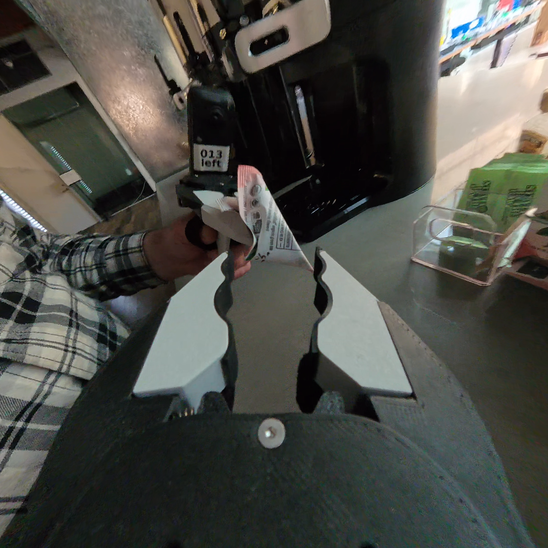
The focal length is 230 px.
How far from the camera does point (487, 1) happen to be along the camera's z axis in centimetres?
365.6

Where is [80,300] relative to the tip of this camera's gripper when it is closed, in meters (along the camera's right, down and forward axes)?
(-0.193, 0.041, 0.077)

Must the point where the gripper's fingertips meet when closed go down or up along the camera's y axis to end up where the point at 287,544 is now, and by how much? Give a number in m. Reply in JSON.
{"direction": "down", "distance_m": 0.058}

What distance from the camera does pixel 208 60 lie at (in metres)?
0.472

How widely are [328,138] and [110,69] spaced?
3.670ft

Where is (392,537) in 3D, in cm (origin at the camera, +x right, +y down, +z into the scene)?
(1.9, 4.3, 3.7)

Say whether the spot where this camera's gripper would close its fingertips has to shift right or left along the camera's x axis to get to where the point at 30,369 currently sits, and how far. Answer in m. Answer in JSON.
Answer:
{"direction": "left", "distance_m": 0.160}

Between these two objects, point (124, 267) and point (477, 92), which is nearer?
point (124, 267)

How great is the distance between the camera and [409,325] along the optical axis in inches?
8.59

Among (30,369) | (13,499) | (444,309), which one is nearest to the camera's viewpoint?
(13,499)

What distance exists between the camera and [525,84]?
0.527 meters

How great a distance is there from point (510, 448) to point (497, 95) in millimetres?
759

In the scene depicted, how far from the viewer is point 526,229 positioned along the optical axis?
189 mm

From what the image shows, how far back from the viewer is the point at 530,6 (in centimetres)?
256.9

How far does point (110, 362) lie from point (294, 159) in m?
0.573

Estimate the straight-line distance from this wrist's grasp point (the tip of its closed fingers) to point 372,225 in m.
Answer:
0.250

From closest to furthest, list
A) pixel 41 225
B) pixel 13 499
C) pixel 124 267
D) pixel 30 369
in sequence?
pixel 13 499
pixel 30 369
pixel 124 267
pixel 41 225

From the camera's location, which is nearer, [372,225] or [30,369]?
[30,369]

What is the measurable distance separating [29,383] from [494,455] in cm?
22.7

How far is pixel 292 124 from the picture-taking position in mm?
503

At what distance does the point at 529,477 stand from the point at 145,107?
4.863ft

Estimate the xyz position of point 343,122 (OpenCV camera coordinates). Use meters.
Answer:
(0.116, -0.253, 0.383)

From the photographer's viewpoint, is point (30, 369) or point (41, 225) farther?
point (41, 225)

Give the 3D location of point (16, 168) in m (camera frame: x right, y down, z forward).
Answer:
(-5.108, -2.096, 4.569)

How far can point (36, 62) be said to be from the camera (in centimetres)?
408.8

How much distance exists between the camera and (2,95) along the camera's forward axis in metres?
4.100

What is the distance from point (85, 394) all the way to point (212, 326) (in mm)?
37
